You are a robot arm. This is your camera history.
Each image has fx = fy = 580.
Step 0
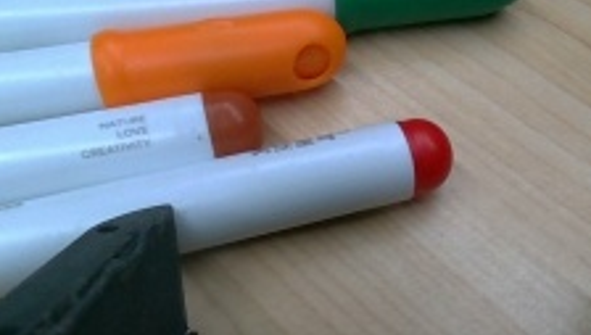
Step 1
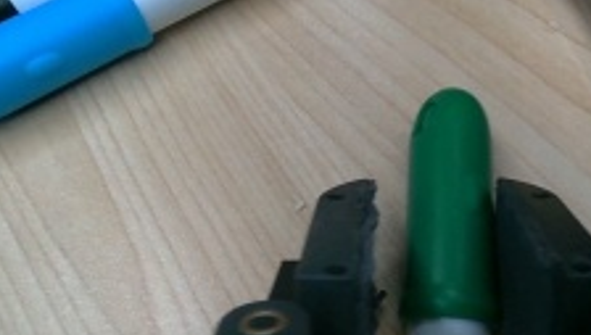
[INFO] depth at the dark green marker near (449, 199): 9 centimetres
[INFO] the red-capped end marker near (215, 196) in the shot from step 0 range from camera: 10 centimetres
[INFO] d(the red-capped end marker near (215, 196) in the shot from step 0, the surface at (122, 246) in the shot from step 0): 3 centimetres
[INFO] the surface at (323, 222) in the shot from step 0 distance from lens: 11 centimetres
